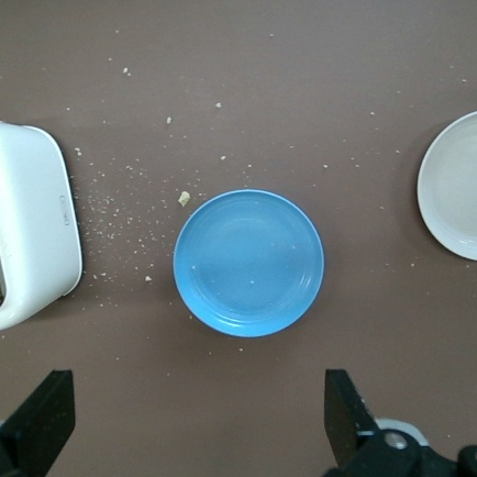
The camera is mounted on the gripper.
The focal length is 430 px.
How wide must the gripper open to fit around the blue plate at (250, 256)? Answer in cm.
roughly 19.8 centimeters
The blue plate at (250, 256) — depth? Answer in cm.
roughly 58.0 centimeters
